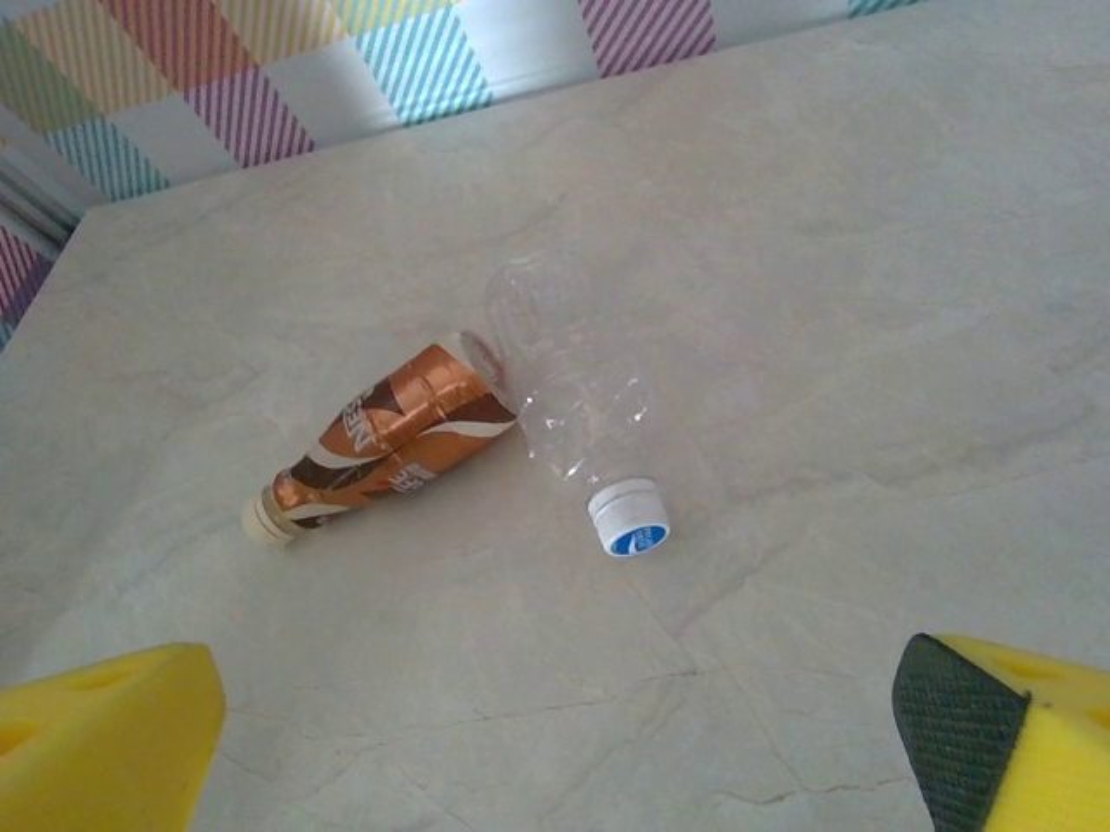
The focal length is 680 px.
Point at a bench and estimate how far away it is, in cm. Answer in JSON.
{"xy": [868, 260], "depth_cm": 35.6}
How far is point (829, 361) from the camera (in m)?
0.335
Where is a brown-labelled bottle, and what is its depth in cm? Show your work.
Pixel: (391, 442)
Edges: (259, 538), (502, 364)
Size in the image = √((502 - 259)² + (538 - 364)²) = 299 px
Real size ≈ 16.3 cm
Distance from the camera = focal length · real size / size in the image = 680 · 16.3 / 299 = 37.1 cm
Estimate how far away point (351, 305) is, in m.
0.479
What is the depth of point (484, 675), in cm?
31.5
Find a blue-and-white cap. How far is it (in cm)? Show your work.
Pixel: (628, 517)
Edges: (616, 482), (643, 552)
Size in the image = √((643 - 616)² + (552 - 482)²) = 75 px
Real size ≈ 3.3 cm
Distance from the camera = focal length · real size / size in the image = 680 · 3.3 / 75 = 29.9 cm
